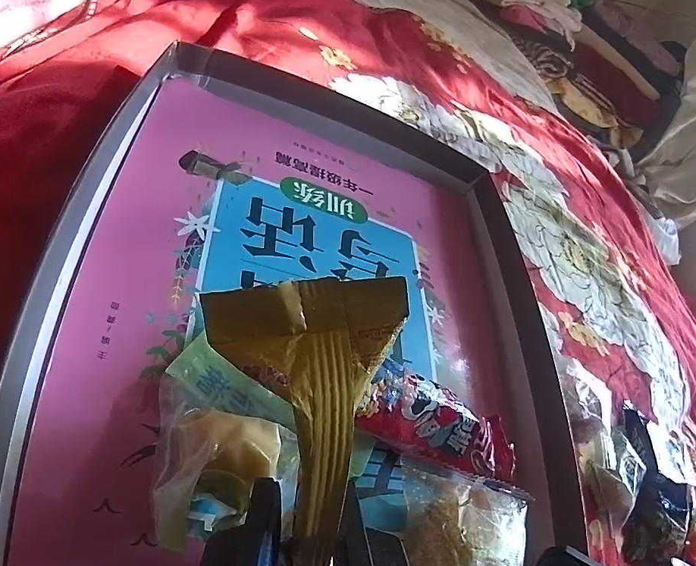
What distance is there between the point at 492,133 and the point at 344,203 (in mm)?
292

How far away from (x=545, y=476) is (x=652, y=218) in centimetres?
141.9

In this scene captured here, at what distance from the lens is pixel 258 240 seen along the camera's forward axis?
0.210 m

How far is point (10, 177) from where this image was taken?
0.170 metres

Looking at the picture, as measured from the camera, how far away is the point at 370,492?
0.489ft

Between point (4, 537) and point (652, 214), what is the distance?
1.660m

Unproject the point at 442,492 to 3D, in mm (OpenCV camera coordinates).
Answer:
(35, 74, 155)

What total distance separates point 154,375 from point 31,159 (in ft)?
0.405

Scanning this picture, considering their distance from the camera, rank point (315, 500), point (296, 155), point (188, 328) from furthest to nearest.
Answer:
point (296, 155), point (188, 328), point (315, 500)

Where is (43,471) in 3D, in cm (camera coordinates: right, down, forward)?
(-9.2, 5.3, 11.1)

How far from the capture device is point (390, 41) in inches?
21.19

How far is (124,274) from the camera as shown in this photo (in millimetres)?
166

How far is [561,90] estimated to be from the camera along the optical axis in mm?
1499

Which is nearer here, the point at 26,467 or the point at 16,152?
the point at 26,467

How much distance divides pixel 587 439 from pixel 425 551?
0.143 meters

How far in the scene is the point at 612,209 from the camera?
22.50 inches

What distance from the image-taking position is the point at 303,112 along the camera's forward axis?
0.280m

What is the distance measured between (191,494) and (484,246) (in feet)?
0.789

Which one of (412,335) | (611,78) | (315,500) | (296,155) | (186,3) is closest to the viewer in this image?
(315,500)

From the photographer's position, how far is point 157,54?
10.26 inches

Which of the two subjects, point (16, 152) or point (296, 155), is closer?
point (16, 152)

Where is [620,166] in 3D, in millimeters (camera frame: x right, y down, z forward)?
(1012, -478, 1507)

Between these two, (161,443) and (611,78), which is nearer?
(161,443)
